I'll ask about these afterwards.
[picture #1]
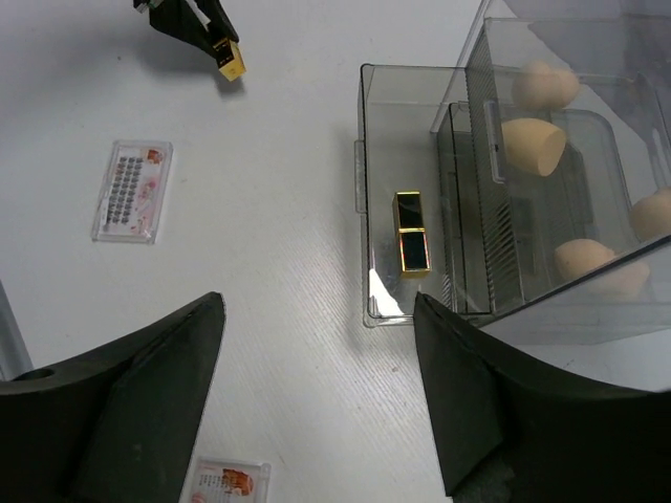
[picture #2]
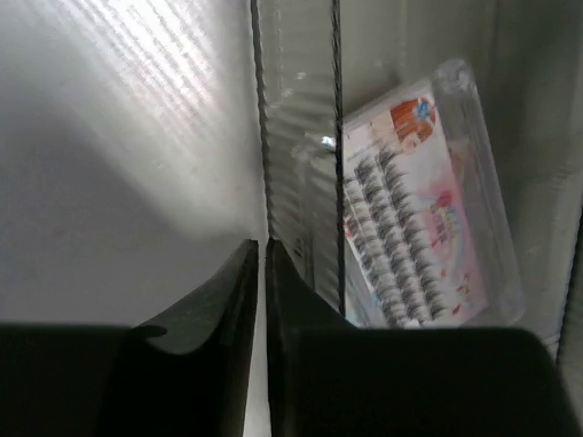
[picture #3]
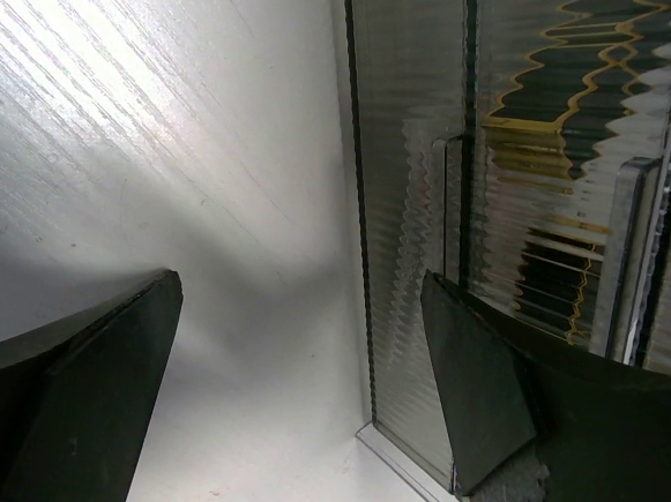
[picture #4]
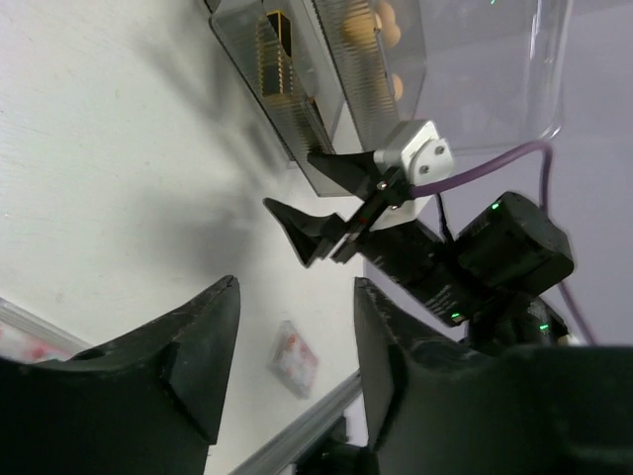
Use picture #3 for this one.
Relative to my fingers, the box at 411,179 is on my right.
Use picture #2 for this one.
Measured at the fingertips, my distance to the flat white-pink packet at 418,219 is 6.0 centimetres.
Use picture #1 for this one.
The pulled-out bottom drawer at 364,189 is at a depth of 37.2 centimetres.
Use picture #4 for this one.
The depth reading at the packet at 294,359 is 53.4 centimetres.
